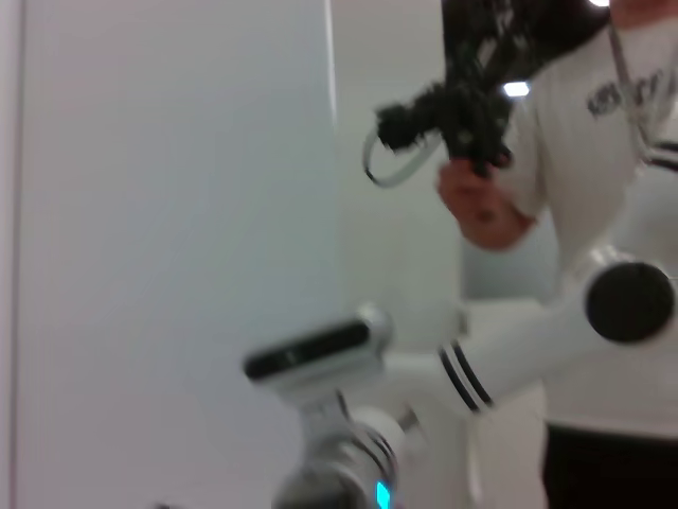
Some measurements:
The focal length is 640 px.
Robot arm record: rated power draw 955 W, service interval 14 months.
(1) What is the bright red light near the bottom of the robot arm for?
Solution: The light is actually cyan-blue; its purpose isn't shown.
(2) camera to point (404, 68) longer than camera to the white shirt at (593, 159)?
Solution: Yes.
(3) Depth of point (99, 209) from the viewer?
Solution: About 0.796 m.
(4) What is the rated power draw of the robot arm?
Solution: The robot arm's rated power draw is 955 W.
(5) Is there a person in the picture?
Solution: Yes, part of a person can be seen on the right side.
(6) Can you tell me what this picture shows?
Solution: A blurry view of a white robot arm with black bands in front of a person in a light top who is holding up a dark device, with a plain pale surface on the left.
